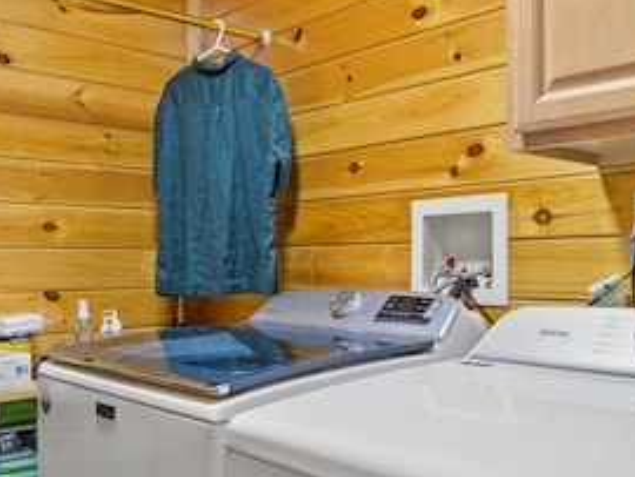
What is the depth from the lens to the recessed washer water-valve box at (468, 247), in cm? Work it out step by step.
Edge pixels: (487, 193), (487, 306)
Real span across the view: about 27.9 cm
Apparent span = 306 - 193 = 113 px
Focal length: about 730 px
Distance from the camera = focal length * real span / apparent span = 730 * 27.9 / 113 = 180.2 cm
